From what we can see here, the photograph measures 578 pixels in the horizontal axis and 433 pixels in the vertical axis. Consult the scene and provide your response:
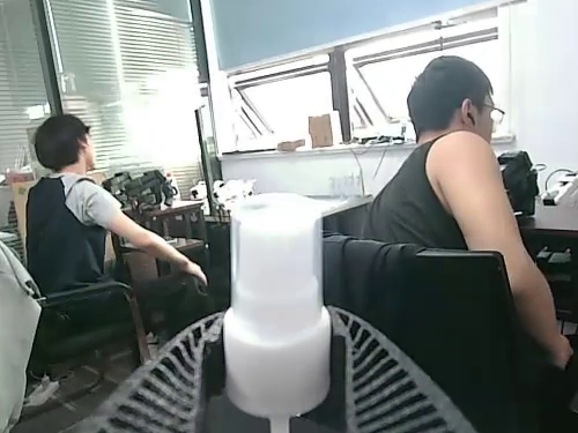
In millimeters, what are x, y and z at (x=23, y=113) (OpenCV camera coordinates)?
(-1471, -570, 2996)

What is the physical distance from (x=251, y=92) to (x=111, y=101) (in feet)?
2.862

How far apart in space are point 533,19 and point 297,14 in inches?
51.46

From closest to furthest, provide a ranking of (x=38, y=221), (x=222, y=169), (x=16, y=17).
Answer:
(x=38, y=221) < (x=16, y=17) < (x=222, y=169)

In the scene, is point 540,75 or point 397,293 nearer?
point 397,293

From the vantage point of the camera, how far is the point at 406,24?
2.586 metres

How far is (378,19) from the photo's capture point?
2.671 metres

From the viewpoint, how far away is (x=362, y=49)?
283.0 cm

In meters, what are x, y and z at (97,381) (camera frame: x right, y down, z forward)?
(-0.847, 0.734, 2.346)

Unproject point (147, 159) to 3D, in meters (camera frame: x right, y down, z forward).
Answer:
(-0.930, -0.371, 3.501)

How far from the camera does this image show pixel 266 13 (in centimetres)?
316.0

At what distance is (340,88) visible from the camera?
296.1 cm

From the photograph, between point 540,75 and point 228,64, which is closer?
point 540,75

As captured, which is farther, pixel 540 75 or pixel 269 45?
pixel 269 45

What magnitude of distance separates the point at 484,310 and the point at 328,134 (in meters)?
2.400

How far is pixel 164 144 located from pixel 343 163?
130.3 centimetres

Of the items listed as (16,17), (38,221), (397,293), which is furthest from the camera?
(16,17)

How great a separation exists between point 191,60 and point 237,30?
0.473 meters

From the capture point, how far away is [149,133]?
3506 mm

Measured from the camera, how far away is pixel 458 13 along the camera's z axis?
2.402m

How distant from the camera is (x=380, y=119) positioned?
9.348 ft

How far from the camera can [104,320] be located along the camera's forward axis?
77.85 inches

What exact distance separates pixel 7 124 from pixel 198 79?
4.075ft
